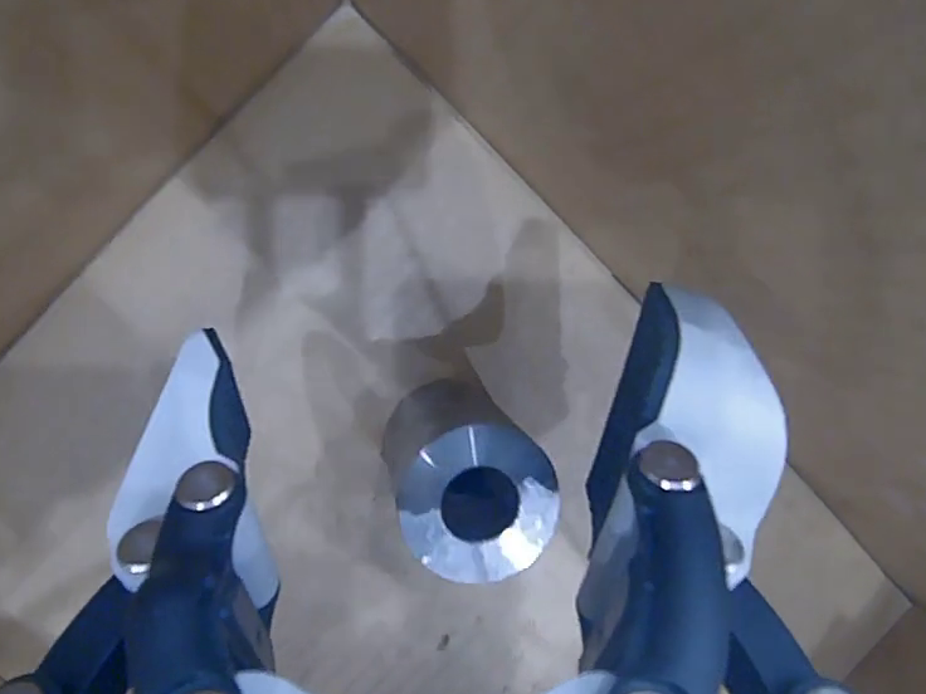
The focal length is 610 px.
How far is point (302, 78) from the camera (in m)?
0.17
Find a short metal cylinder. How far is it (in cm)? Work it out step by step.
Location: (474, 488)
Edges: (395, 498), (550, 461)
Size in pixels = √((550 − 395)² + (498 − 461)²) = 159 px
True size ≈ 3.6 cm
Distance from the camera = focal length × true size ÷ size in pixels = 610 × 3.6 ÷ 159 = 13.8 cm
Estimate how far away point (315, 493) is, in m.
0.19
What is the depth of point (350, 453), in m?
0.19
